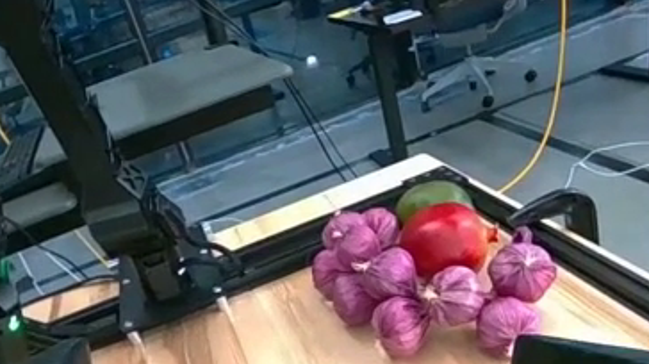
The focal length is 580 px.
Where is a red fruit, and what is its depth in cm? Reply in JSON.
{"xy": [444, 236], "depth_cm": 52.5}
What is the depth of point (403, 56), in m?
3.621
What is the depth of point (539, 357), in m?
0.098
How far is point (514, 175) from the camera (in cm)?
256.4
